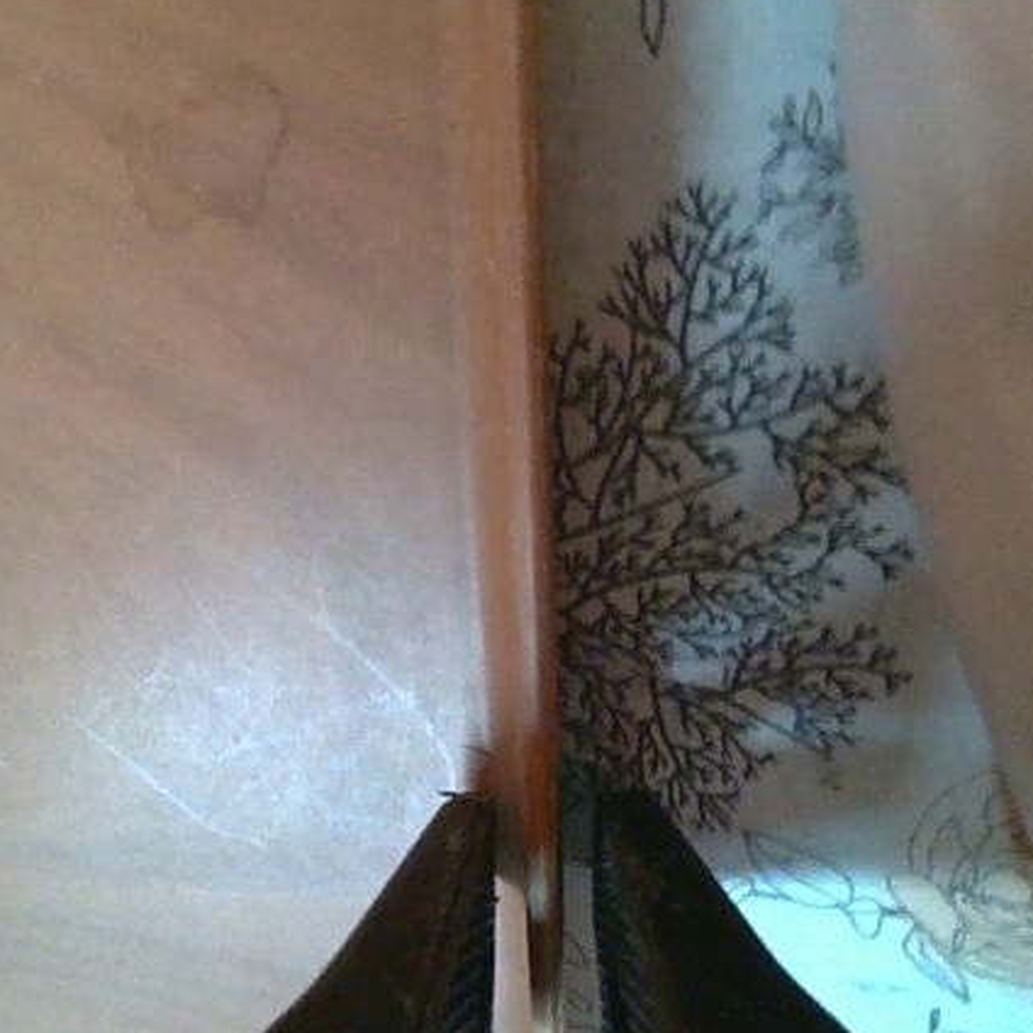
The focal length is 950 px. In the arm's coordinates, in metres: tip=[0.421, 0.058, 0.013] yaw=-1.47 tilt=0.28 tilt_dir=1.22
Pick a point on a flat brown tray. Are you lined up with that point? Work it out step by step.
Flat brown tray: at (529, 663)
Where the gripper would land: (547, 840)
Error right in the picture ≈ -0.001 m
Error up in the picture ≈ 0.020 m
Picture right, in the arm's axes = (cos(yaw), sin(yaw)) = (cos(-1.47), sin(-1.47)) = (0.101, -0.995)
Picture up, in the arm's axes = (-sin(yaw), cos(yaw)) = (0.995, 0.101)
Move = error right · picture right + error up · picture up = -0.001 · (0.101, -0.995) + 0.020 · (0.995, 0.101) = (0.020, 0.003) m
Goal = tip + move = (0.421, 0.058) + (0.020, 0.003) = (0.441, 0.061) m
Length of the move = √(0.020² + 0.003²) = 0.02022 m
Lined up (within 0.02 m)? 0.02022 ≥ 0.02, so no
